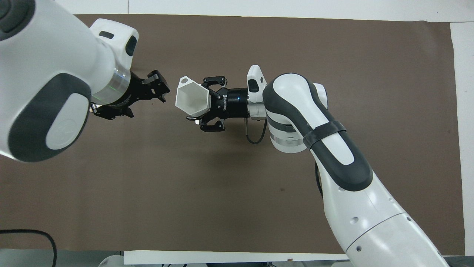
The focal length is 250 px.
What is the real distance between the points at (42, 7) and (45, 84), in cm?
7.2
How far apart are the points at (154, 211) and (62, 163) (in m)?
0.343
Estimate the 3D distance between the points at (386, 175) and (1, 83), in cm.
96.0
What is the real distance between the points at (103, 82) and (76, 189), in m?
0.639
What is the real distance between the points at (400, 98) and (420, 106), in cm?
6.7
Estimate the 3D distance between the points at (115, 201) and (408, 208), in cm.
96.6
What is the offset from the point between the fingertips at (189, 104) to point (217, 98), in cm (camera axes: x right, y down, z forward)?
7.9, -1.1, -3.2
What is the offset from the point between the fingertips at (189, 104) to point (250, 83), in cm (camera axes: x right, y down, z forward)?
15.8, -3.4, -10.5
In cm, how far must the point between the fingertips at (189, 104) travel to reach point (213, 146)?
21.2
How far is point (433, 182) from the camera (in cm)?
84.4
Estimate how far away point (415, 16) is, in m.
0.891
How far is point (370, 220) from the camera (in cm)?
35.4
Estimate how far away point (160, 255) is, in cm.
81.8
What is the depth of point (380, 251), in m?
0.334
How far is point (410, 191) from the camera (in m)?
0.841
